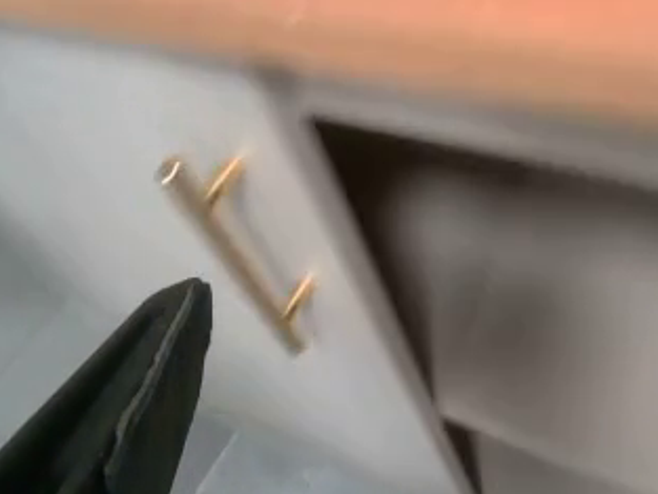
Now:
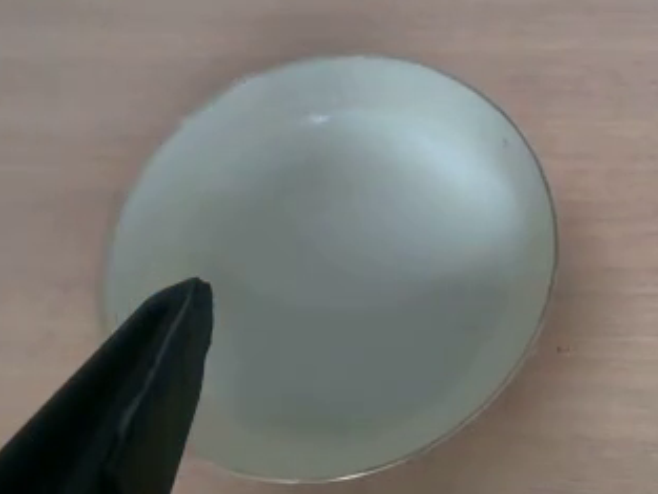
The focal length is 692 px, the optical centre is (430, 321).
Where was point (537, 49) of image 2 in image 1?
out of view
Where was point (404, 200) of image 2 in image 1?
out of view
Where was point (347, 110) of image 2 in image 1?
out of view
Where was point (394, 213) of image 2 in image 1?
out of view
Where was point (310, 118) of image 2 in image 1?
out of view
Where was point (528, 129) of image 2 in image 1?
out of view
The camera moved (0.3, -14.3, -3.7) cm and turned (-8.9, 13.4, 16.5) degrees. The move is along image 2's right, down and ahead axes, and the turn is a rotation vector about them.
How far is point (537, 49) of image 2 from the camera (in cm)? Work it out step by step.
Same point in image 1: out of view, so can't triangulate
Estimated depth ≈ 24.1 cm
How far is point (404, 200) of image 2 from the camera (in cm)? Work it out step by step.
Same point in image 1: out of view, so can't triangulate
Estimated depth ≈ 21.8 cm
